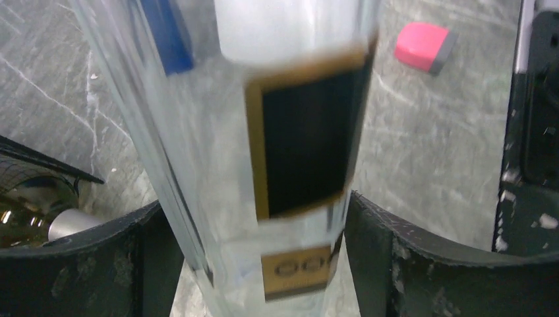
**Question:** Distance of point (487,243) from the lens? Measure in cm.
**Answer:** 22.2 centimeters.

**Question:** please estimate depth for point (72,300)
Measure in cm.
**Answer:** It's roughly 6.2 centimeters from the lens.

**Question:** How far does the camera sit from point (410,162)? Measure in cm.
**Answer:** Looks like 25.6 centimeters.

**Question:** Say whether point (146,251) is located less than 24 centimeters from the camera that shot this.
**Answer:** Yep.

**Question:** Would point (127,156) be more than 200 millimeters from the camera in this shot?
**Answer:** Yep.

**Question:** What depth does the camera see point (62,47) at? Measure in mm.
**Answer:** Its depth is about 381 millimeters.

